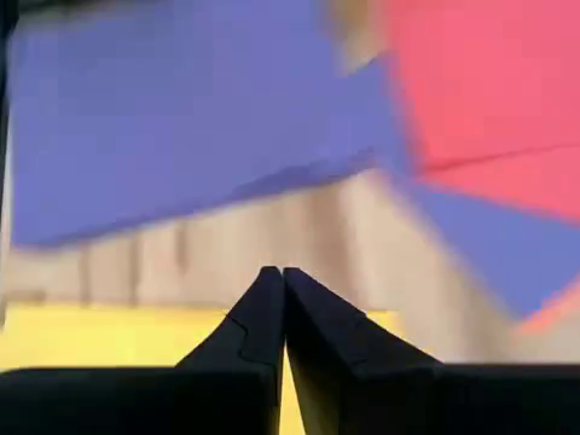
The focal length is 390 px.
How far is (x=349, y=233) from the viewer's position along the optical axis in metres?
0.321

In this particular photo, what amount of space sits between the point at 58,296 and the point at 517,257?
372 millimetres

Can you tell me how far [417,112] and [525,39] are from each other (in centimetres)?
11.3

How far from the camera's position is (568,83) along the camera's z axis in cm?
34.1

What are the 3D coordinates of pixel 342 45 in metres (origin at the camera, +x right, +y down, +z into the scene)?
(0.047, -0.158, 0.367)

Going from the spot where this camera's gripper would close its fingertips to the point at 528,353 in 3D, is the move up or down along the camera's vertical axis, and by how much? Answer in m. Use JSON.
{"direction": "down", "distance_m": 0.076}

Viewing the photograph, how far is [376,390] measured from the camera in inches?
1.97

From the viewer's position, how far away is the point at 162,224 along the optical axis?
0.333 meters

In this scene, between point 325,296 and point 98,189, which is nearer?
point 325,296

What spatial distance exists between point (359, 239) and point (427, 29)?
20.4 centimetres

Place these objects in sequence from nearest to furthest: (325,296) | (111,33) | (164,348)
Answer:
(325,296), (164,348), (111,33)

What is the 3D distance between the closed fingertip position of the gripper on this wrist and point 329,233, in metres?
0.215

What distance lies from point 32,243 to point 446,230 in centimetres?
35.5

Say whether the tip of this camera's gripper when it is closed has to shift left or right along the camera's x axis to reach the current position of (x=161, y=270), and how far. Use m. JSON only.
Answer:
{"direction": "left", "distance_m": 0.108}

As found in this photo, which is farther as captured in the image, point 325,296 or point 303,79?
point 303,79

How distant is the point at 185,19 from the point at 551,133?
1.119ft

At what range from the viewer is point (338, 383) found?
0.205 ft

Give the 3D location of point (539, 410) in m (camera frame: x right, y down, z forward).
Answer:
(0.022, 0.017, 0.037)

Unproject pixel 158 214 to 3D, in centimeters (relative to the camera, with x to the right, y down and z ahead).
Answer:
(-11.4, -0.3, 33.2)

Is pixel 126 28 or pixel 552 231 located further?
pixel 126 28

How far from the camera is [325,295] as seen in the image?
8.6cm

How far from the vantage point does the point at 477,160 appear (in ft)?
1.080

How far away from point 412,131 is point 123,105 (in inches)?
10.41

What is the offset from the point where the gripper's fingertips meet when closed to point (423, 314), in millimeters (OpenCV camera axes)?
(99, 53, 191)

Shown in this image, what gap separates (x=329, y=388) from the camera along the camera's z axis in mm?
67

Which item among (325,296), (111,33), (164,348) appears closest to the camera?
(325,296)

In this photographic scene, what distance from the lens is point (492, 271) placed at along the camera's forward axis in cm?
30.6
